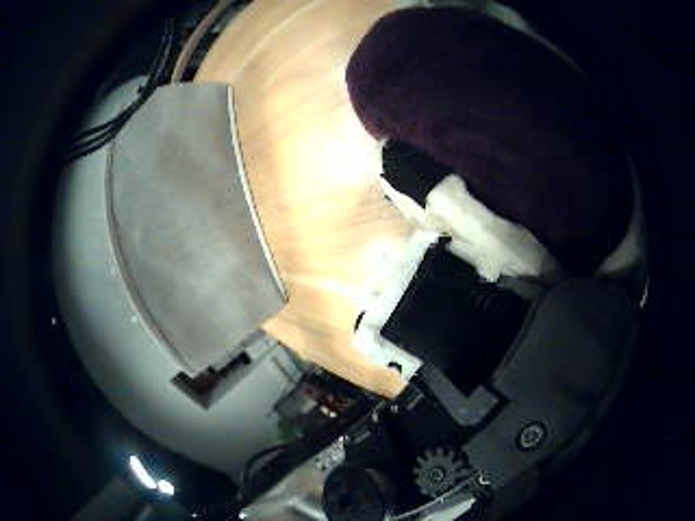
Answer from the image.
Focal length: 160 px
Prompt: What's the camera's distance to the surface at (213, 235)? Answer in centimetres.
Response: around 13.5 centimetres

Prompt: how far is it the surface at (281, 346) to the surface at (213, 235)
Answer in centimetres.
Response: around 371.8 centimetres

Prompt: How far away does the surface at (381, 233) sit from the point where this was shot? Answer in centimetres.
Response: around 10.2 centimetres

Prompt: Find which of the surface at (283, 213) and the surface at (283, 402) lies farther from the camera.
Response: the surface at (283, 402)

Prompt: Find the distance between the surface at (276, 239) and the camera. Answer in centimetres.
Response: around 17.2 centimetres

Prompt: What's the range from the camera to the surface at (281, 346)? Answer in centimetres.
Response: around 307.0 centimetres

